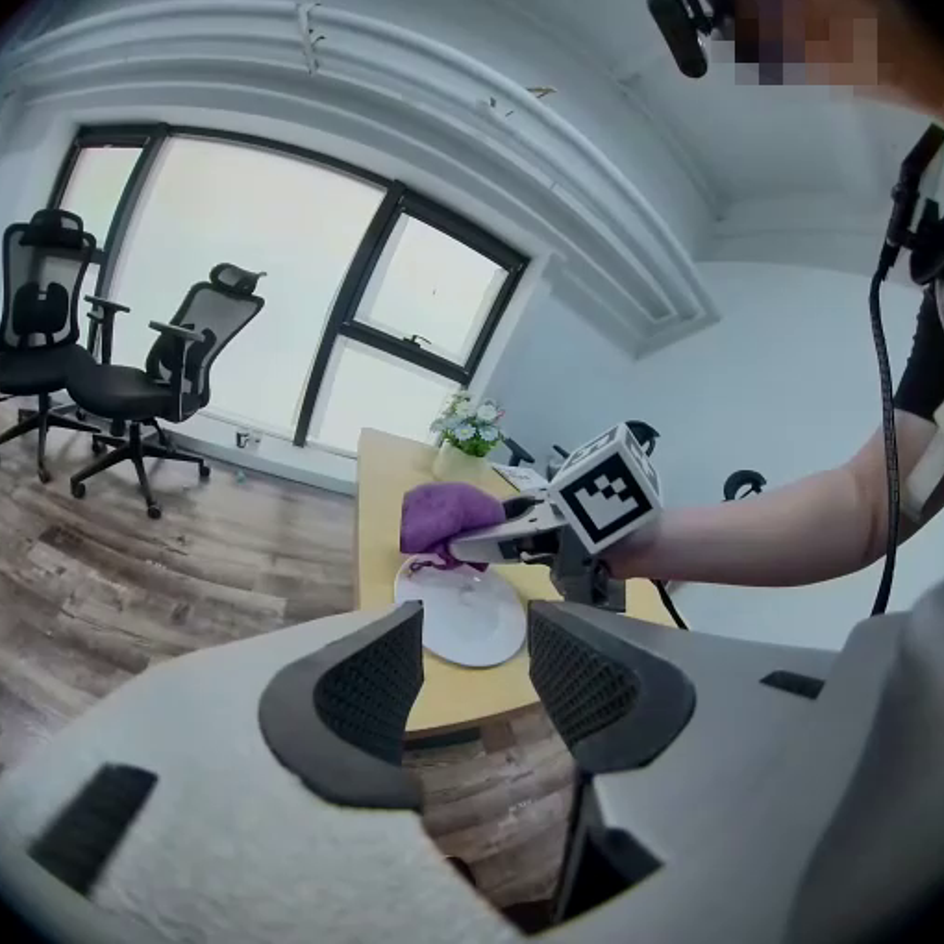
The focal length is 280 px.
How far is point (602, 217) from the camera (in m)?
1.112
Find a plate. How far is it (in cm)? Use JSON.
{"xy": [472, 622], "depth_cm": 26.9}
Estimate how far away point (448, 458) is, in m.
0.546
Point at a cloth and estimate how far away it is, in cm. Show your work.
Position in the image: (445, 515)
Opposite edges: (452, 482), (452, 565)
Span in pixels = 565 - 482 = 83 px
True span ≈ 8.5 cm
Depth = focal length · true span / span in pixels = 280 · 8.5 / 83 = 28.7 cm
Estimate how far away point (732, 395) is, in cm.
126.6
